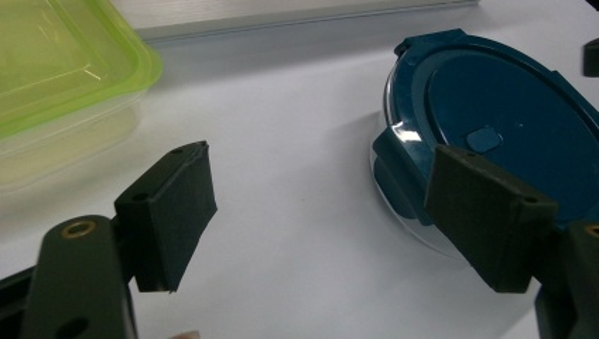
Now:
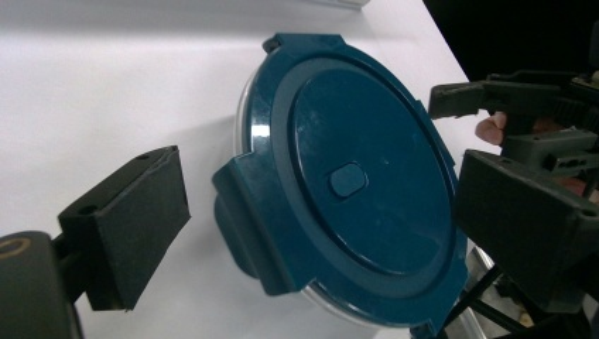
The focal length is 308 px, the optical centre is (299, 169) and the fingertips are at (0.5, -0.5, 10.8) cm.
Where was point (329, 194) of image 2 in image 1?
[467, 150]
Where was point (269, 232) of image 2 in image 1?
[422, 174]
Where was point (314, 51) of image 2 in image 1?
[438, 46]
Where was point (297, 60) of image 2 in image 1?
[425, 55]
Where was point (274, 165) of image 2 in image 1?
[419, 131]
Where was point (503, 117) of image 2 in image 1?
out of view
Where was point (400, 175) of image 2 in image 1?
[538, 135]
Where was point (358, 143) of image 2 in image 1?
[489, 110]
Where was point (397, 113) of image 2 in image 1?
[528, 83]
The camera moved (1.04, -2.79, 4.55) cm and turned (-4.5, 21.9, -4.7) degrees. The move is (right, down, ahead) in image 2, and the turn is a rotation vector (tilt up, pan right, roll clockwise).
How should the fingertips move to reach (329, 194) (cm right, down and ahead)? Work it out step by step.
Match in image 1: (467, 150)
Lens distortion: small
Without the rotation = (467, 150) rotated by (4.5, -21.9, 4.7) degrees = (338, 137)
Parallax in y = 137 - 194 = -57 px
Pixels from centre = 137 - 169 = -32 px
Depth = (focal length × move down - pixels from centre × move ahead) / parallax = (308 × (-2.79) - (-32) × 4.55) / (-57) = (-859.32 - (-145.6)) / (-57) = -713.72 / (-57) = 12.5 cm
Right of the camera = (x - centre x) × depth / focal length = (329 - 299) × 12.5 / 308 = 1.2 cm
Down from the camera = (y - centre y) × depth / focal length = (194 - 169) × 12.5 / 308 = 1.0 cm
Offset = (right, down, depth) - fingertips = (1.2, 1.0, 12.5) - (0.5, -0.5, 10.8) = (0.7, 1.5, 1.7) cm
Between the fingers? no
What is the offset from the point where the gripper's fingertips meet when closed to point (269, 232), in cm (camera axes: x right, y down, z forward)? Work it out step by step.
Match in image 1: (422, 174)
Lens distortion: small
Without the rotation = (422, 174) rotated by (4.5, -21.9, 4.7) degrees = (299, 155)
Parallax in y = 155 - 232 = -77 px
Pixels from centre = 155 - 169 = -14 px
Depth = (focal length × move down - pixels from centre × move ahead) / parallax = (308 × (-2.79) - (-14) × 4.55) / (-77) = (-859.32 - (-63.7)) / (-77) = -795.62 / (-77) = 10.3 cm
Right of the camera = (x - centre x) × depth / focal length = (269 - 299) × 10.3 / 308 = -1.0 cm
Down from the camera = (y - centre y) × depth / focal length = (232 - 169) × 10.3 / 308 = 2.1 cm
Offset = (right, down, depth) - fingertips = (-1.0, 2.1, 10.3) - (0.5, -0.5, 10.8) = (-1.5, 2.6, -0.5) cm
Between the fingers? no
